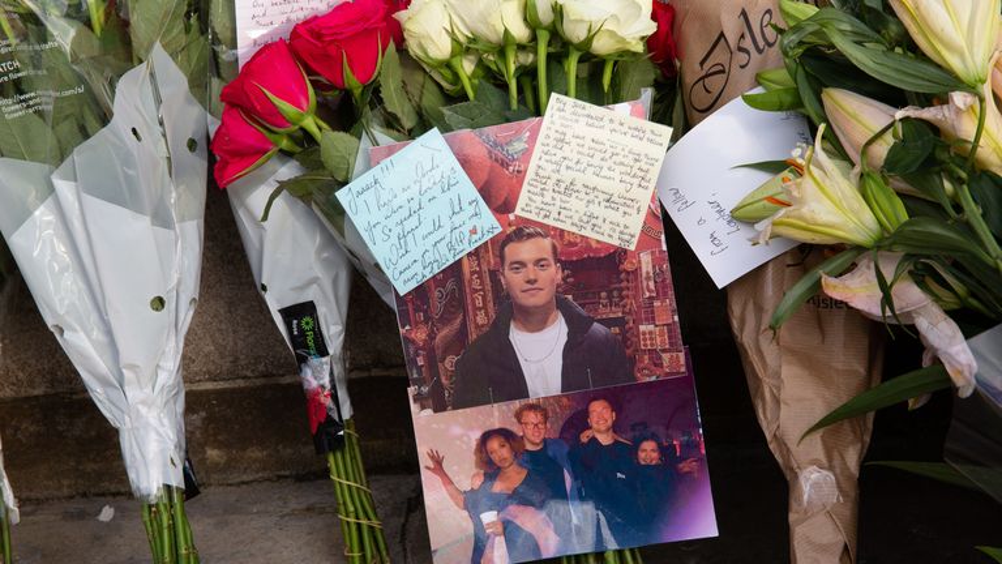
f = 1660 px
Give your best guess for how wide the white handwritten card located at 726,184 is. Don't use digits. One hundred one millimetres
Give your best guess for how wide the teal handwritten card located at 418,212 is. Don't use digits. Eighty-one millimetres
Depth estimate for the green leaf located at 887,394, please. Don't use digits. One thousand fifteen millimetres
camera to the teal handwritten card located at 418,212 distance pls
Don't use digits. One thousand ninety millimetres
